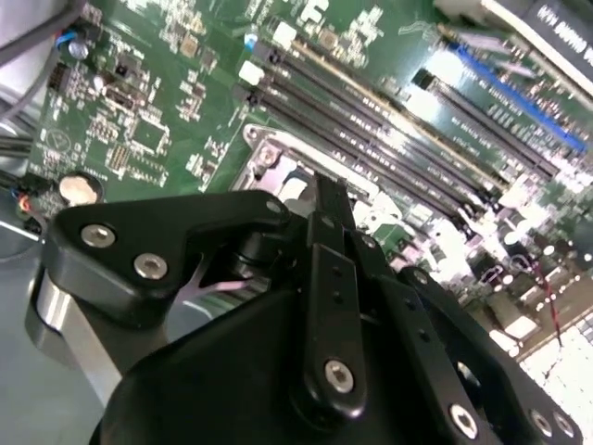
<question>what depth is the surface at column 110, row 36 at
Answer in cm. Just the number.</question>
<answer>16.6</answer>
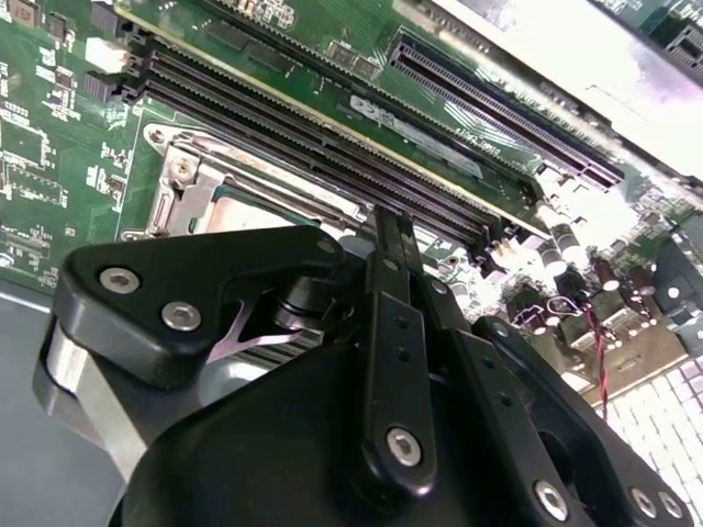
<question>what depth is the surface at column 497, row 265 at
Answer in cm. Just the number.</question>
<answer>16.5</answer>
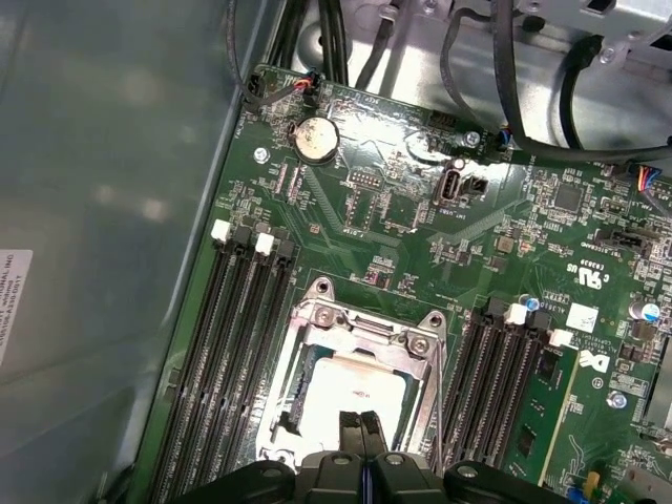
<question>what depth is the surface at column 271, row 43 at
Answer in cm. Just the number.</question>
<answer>21.5</answer>
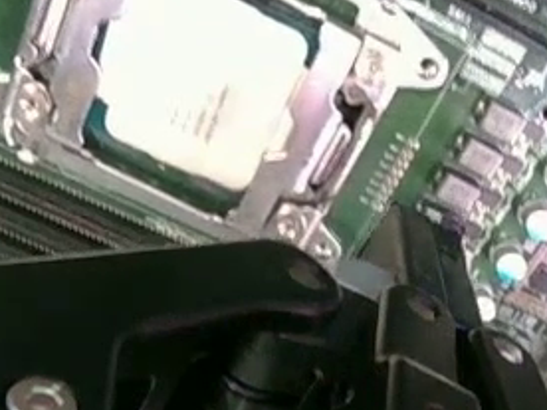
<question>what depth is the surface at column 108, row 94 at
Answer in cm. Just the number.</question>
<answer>19.7</answer>
